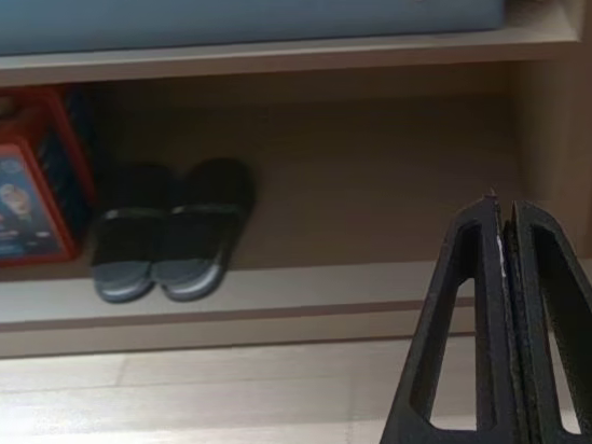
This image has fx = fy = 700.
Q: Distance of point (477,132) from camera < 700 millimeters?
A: No
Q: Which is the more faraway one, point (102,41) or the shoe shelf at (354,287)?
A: The shoe shelf at (354,287) lies farther out.
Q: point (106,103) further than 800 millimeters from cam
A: Yes
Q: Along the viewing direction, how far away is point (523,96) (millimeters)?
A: I'd estimate 989 millimeters.
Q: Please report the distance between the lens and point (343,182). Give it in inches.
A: Depth: 43.3 inches.
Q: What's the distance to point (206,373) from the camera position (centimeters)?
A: Estimated at 96.0 centimeters.
